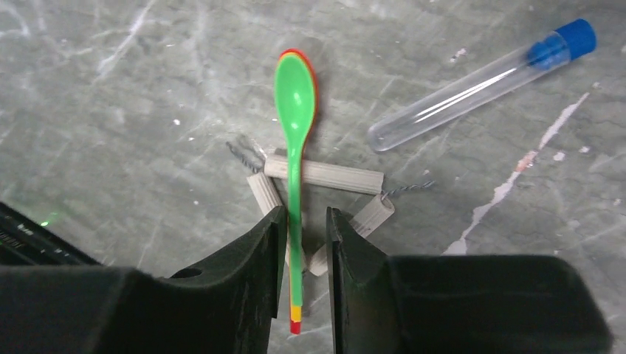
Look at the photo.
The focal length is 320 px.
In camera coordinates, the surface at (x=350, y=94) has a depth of 140 mm.
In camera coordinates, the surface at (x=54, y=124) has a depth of 181 mm.
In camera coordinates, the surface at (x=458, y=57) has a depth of 126 mm.
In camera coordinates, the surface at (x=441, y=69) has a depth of 129 mm.
